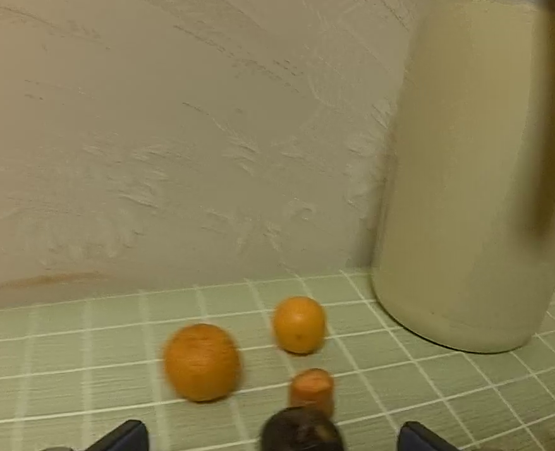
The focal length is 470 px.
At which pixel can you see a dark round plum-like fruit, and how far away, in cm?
(302, 447), 16.9 cm

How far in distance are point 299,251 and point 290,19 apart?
0.170m

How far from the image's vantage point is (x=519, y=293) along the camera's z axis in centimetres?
24.4

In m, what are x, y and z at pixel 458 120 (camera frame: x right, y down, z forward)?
(0.092, -0.057, 0.228)

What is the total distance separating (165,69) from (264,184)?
0.105 meters

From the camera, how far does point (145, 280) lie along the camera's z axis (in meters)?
0.325

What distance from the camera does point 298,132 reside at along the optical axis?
32.2 centimetres

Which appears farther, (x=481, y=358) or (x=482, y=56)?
(x=481, y=358)

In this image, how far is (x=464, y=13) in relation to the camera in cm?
21.3

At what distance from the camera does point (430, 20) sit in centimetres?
24.0

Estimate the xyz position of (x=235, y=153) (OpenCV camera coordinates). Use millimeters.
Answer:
(-28, -49, 314)

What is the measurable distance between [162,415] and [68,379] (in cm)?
6.0

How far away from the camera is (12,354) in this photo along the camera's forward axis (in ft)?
0.776

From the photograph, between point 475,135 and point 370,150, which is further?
point 370,150

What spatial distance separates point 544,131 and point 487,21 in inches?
2.41

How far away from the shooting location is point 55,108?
10.42 inches

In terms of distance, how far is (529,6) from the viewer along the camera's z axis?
0.618 ft

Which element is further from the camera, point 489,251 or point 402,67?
point 402,67
